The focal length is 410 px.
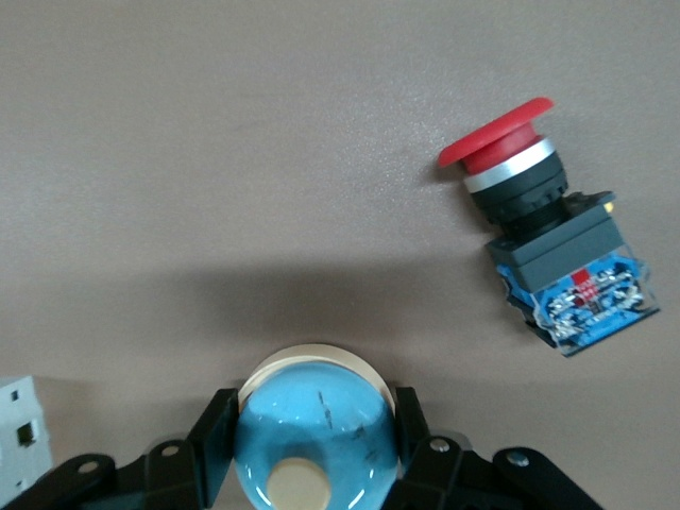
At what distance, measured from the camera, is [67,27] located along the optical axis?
0.522 feet

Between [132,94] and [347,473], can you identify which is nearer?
[347,473]

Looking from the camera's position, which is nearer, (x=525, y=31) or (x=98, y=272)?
(x=525, y=31)

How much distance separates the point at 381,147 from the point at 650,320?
12.0 cm

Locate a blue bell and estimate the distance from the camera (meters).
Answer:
(316, 429), 0.127 meters

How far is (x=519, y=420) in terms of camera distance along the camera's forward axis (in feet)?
0.527

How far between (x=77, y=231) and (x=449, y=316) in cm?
15.4

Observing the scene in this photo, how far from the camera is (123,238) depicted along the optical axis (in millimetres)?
166

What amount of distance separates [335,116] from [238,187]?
46 mm

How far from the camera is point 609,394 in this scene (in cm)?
15.7

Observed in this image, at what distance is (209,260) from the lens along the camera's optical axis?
0.164 m

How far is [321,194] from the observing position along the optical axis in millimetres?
158

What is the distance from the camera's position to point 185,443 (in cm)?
11.5

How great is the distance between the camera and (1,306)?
17.3 cm

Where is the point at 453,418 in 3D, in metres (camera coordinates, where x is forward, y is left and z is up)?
(0.163, -0.044, -0.064)

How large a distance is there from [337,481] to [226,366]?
0.220ft

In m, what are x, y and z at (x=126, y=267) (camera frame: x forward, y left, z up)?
(0.167, 0.088, -0.004)
